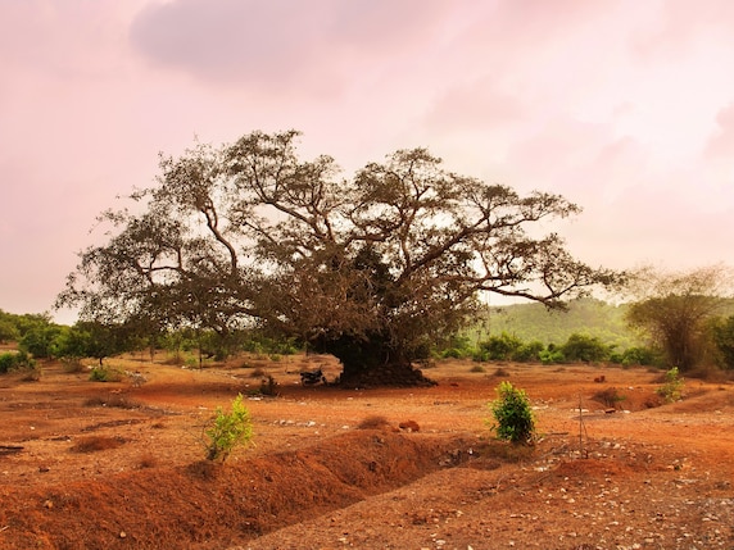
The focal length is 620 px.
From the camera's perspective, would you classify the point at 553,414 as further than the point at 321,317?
No

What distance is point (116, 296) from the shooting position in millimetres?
20272

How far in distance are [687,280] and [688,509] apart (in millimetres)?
23676

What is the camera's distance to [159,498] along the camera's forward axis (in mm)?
7180

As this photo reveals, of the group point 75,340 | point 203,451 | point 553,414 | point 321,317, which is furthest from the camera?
point 75,340

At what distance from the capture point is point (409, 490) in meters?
8.27

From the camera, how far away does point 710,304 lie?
2684 cm

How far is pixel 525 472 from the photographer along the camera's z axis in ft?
27.9

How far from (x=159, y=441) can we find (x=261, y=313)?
870cm

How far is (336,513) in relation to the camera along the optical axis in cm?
757

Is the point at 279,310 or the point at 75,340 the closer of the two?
the point at 279,310

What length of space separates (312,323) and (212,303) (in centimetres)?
348

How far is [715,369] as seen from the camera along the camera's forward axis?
2521 centimetres

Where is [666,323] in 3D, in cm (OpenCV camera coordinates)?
(1330, 217, 2771)

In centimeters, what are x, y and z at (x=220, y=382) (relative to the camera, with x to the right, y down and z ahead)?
(-562, 412, 2362)

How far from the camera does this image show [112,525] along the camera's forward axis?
6621 millimetres

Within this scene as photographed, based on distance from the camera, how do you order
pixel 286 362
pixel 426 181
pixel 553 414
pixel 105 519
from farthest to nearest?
1. pixel 286 362
2. pixel 426 181
3. pixel 553 414
4. pixel 105 519

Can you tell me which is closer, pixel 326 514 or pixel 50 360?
pixel 326 514

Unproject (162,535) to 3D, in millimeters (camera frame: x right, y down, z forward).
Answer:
(-2253, 2866, 6784)

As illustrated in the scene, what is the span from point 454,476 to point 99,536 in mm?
4623

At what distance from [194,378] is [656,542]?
70.9ft

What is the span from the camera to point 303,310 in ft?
61.4

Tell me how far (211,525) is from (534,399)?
12.2 meters
